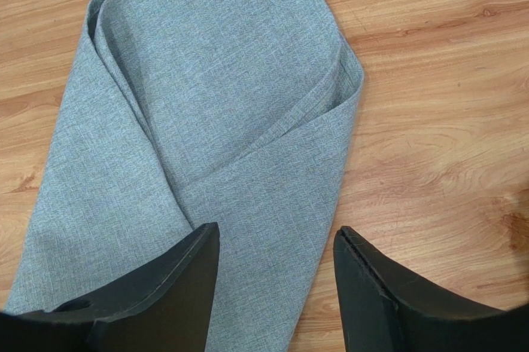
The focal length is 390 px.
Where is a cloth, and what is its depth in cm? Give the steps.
Position in the image: (204, 126)
Edges: (54, 131), (334, 207)
Span in the image = √((334 - 54)² + (207 - 131)²) = 290 px
Real span ≈ 21.5 cm
Depth = focal length · real span / span in the image = 390 · 21.5 / 290 = 28.9 cm
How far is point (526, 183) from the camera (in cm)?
25.8
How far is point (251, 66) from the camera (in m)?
0.28
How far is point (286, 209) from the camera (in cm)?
27.2
